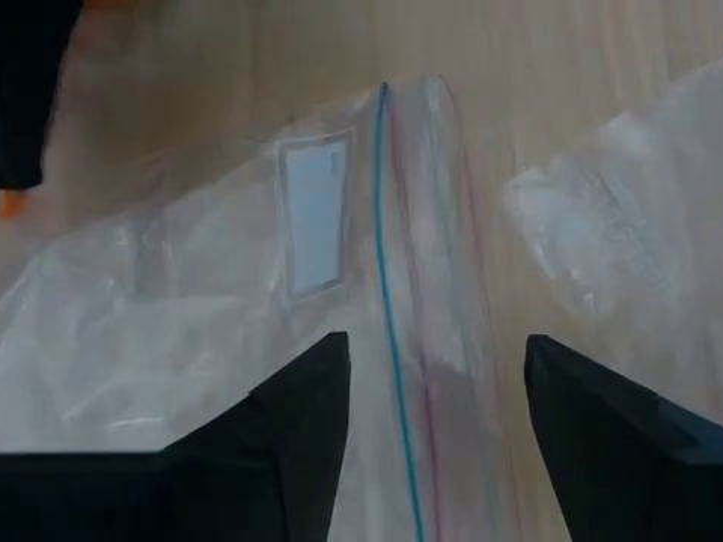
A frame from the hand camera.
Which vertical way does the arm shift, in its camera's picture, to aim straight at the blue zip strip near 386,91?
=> up
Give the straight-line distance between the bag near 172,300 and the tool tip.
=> 9.7 cm
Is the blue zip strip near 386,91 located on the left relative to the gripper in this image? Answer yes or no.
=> yes
